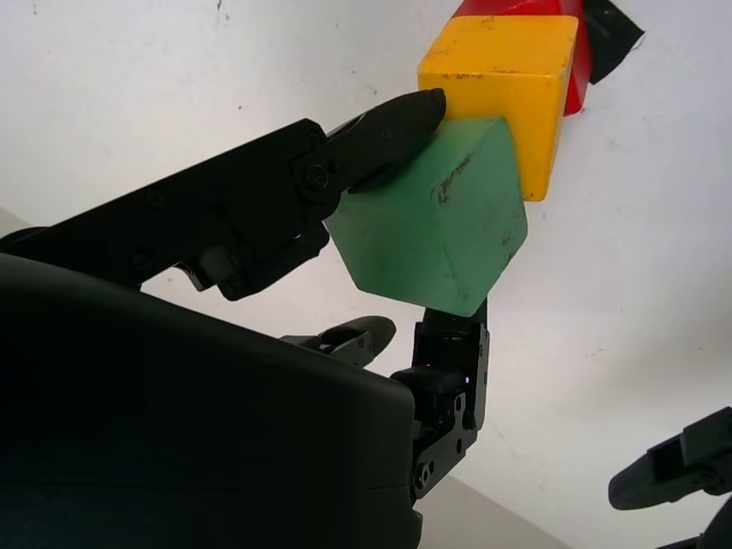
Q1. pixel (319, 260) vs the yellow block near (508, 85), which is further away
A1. pixel (319, 260)

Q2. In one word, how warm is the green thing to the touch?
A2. Unknown

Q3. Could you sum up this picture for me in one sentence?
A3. A black robotic hand is touching a green block that sits against a yellow block, with a red block behind them on a scuffed white surface.

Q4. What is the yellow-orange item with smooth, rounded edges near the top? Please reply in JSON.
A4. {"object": "block"}

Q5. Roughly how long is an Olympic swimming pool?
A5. 50 metres

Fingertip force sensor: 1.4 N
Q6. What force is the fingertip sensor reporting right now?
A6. The fingertip sensor reads 1.4 N.

